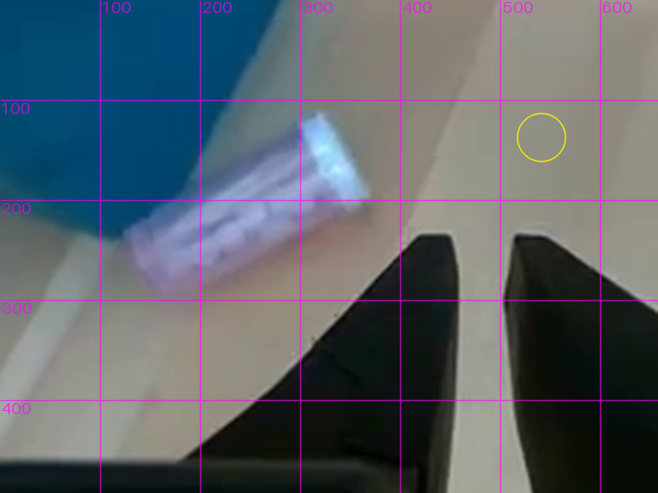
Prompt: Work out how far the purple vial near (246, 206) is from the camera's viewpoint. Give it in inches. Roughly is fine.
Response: 9in or so.

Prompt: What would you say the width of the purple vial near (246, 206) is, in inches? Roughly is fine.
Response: About 1in, judging by the image.

